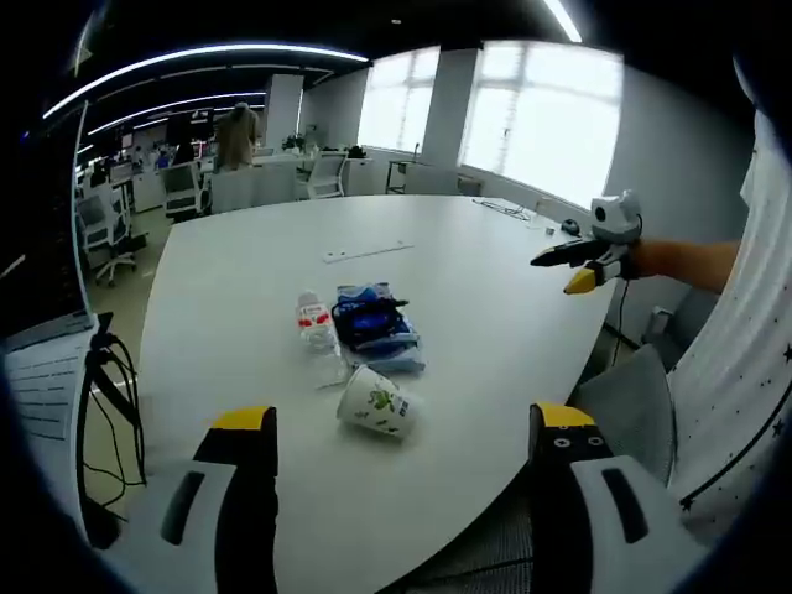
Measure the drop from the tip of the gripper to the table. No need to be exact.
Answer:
approximately 19 cm
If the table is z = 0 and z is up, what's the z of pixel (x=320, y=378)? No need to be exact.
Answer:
approximately 0 cm
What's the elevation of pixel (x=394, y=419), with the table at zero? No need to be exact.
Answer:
approximately 5 cm
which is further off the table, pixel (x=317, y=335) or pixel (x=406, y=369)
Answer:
pixel (x=317, y=335)
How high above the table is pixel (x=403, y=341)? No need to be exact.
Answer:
approximately 2 cm
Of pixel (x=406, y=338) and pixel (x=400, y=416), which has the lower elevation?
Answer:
pixel (x=406, y=338)
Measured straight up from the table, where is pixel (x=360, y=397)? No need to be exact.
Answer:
approximately 6 cm
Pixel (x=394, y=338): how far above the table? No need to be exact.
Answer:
approximately 3 cm
